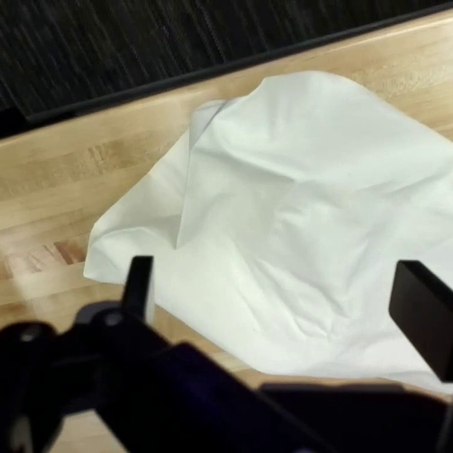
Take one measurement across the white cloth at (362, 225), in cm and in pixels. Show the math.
True size ≈ 21.4 cm
Edge pixels: (281, 375), (418, 123)
Size in pixels = √((418 − 281)² + (375 − 123)²) = 287 px
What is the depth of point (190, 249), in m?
0.347
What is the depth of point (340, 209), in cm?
28.8
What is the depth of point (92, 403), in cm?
11.4
